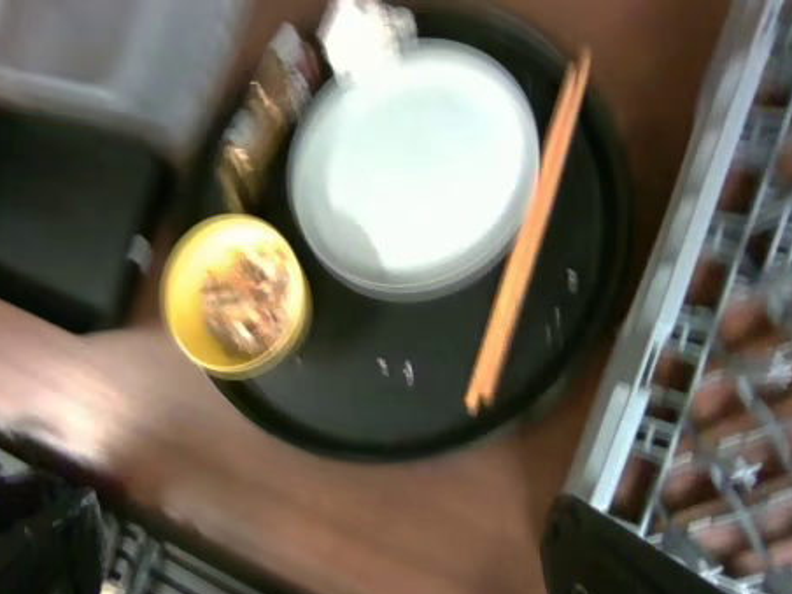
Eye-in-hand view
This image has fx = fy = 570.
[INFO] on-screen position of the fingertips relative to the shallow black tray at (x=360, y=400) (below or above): below
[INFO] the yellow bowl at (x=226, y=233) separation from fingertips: 38.4 centimeters
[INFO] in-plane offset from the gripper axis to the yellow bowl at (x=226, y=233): left 7.3 centimeters, down 6.1 centimeters
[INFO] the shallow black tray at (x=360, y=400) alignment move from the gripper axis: right 3.3 centimeters, down 17.2 centimeters
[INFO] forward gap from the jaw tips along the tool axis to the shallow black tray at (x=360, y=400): 30.0 centimeters
